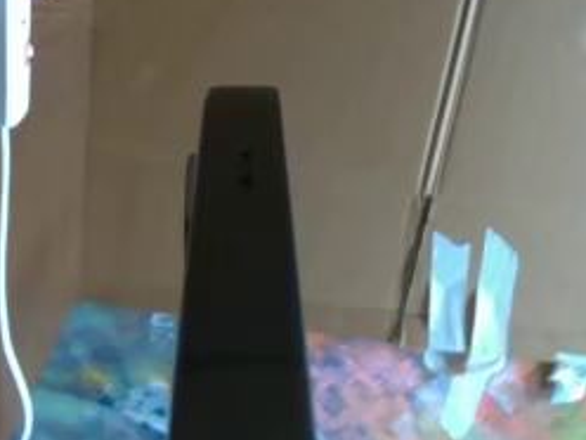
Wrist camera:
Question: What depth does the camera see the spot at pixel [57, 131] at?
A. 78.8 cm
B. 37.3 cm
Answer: A. 78.8 cm

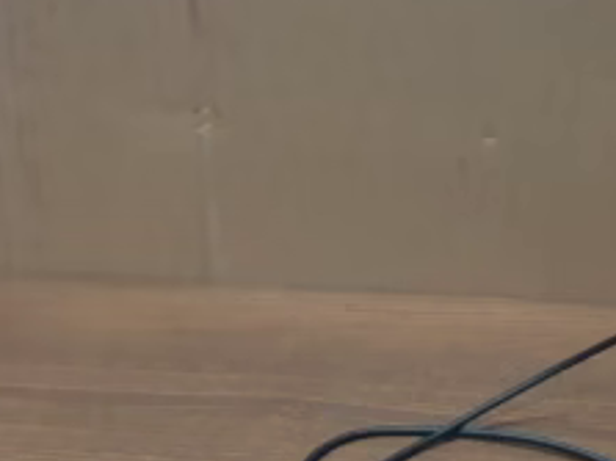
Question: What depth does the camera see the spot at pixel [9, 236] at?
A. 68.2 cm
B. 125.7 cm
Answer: A. 68.2 cm

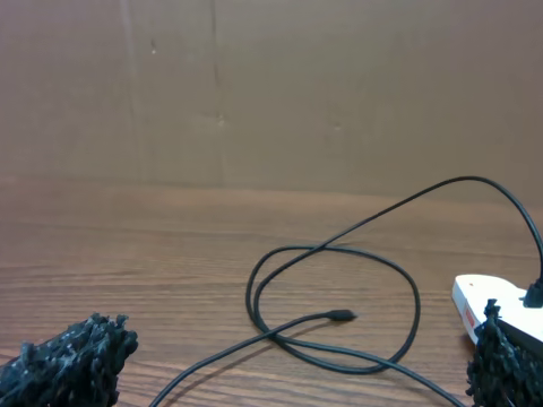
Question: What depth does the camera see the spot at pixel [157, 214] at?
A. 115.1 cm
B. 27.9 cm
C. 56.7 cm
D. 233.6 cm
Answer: C. 56.7 cm

